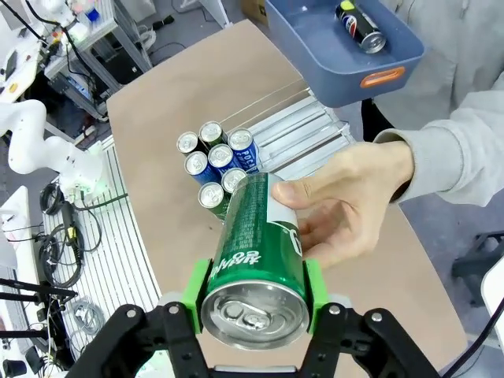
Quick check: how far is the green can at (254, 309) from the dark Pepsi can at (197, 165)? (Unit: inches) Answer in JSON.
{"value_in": 19.1}

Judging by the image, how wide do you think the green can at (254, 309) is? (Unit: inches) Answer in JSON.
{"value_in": 1.7}

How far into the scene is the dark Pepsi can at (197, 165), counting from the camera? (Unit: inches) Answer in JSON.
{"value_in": 22.4}

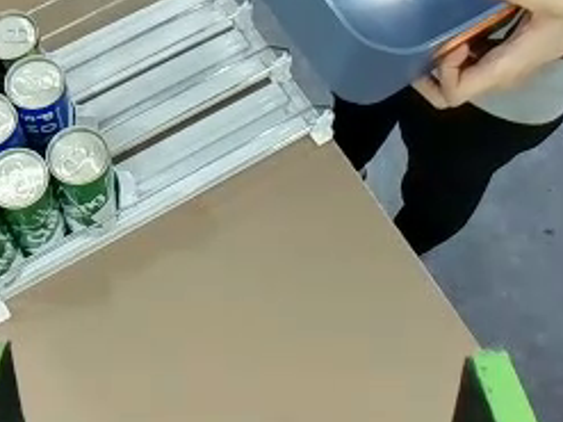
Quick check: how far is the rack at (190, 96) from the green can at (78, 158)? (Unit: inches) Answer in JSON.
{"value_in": 8.1}

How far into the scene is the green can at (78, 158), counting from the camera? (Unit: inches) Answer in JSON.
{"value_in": 25.6}

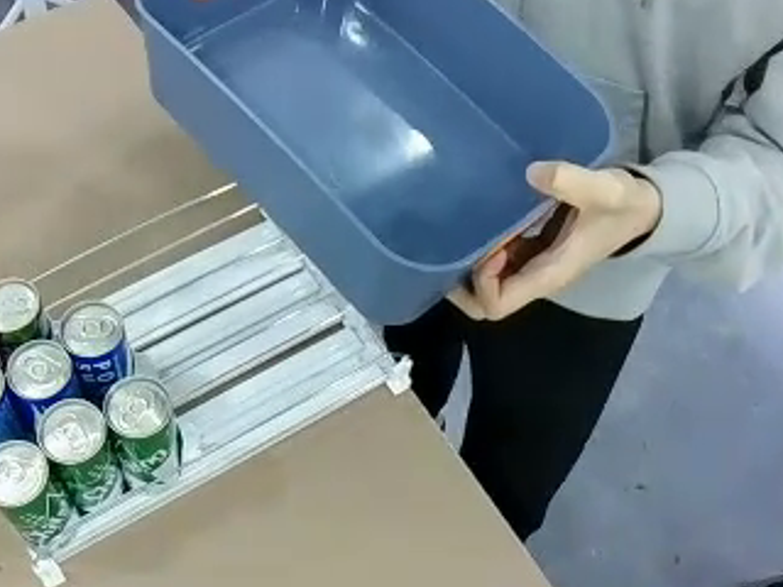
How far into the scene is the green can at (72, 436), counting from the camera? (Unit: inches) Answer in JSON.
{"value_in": 25.1}

